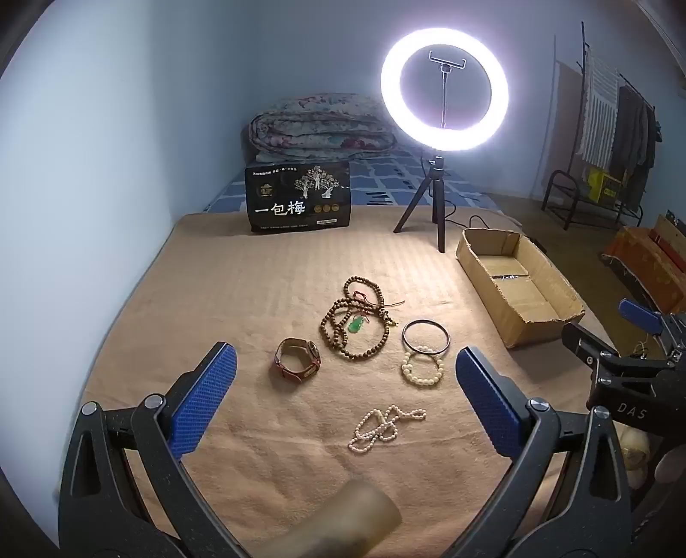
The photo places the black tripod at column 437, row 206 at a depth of 53cm.
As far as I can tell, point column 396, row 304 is 42cm from the camera.
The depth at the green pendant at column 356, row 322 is 39cm.
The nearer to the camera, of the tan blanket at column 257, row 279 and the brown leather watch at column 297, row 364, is the brown leather watch.
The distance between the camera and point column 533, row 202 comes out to 178cm.
